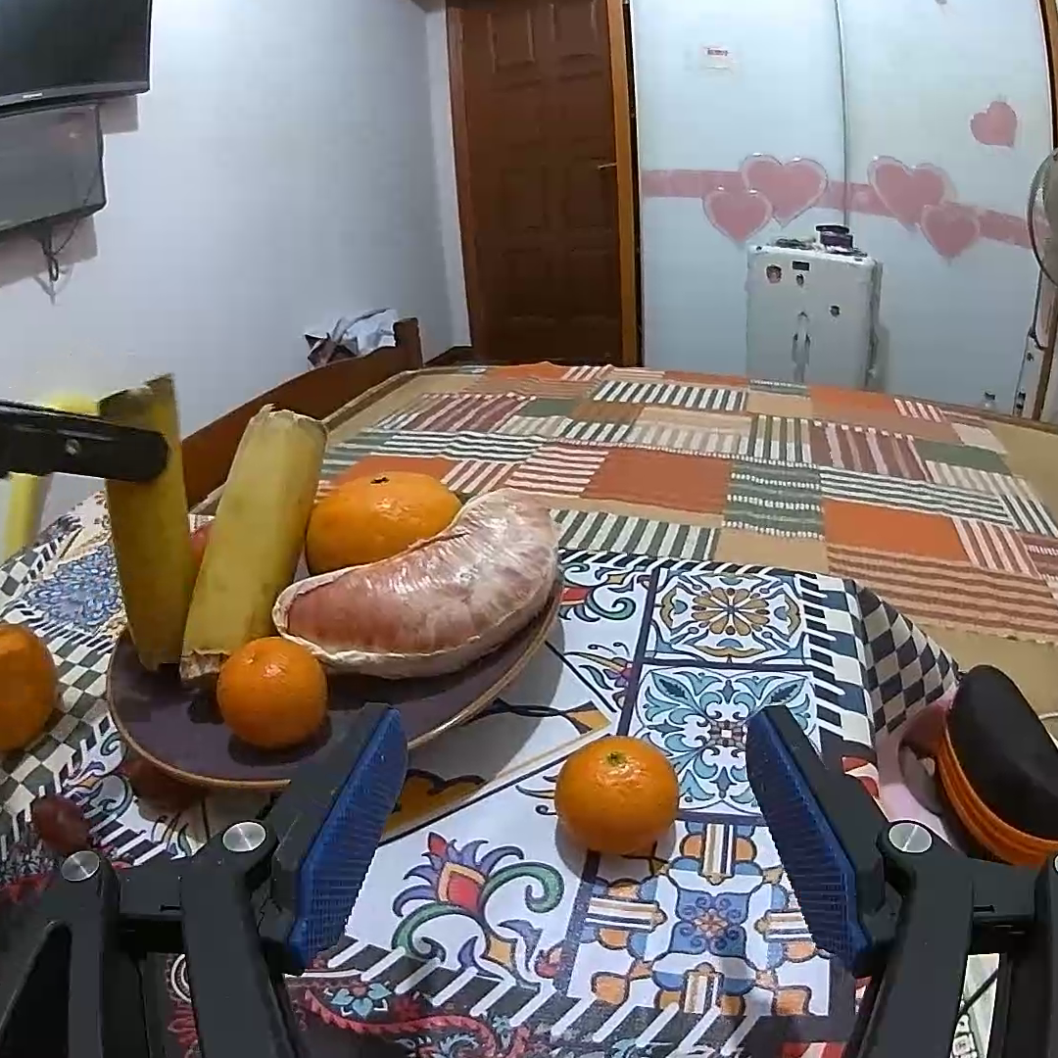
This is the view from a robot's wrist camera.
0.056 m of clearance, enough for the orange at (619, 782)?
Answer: Yep.
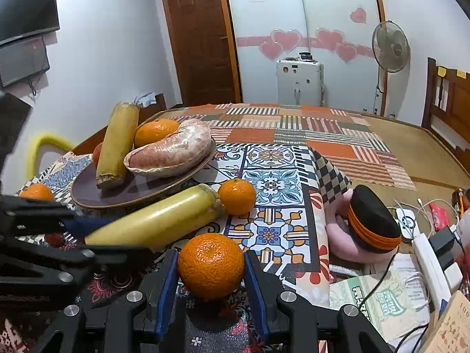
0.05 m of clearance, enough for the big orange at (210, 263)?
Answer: Yep.
